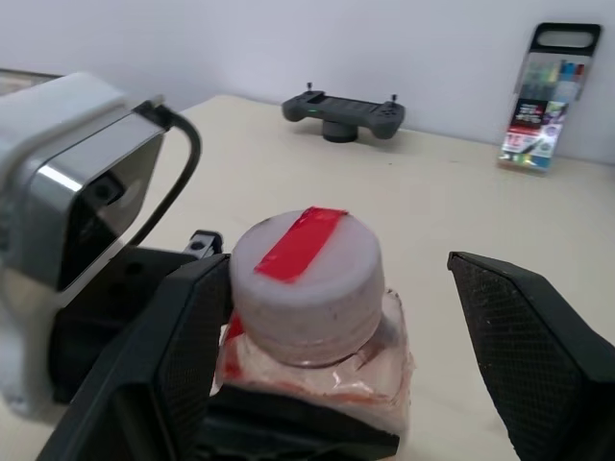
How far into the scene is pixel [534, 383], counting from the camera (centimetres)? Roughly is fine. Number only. 7
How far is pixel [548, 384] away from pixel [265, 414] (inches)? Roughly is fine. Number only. 3
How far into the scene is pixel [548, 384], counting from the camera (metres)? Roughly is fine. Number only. 0.06
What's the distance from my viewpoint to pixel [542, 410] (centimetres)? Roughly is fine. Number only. 6
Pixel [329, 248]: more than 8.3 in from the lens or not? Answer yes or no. No.
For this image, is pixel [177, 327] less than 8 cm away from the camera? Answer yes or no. Yes.
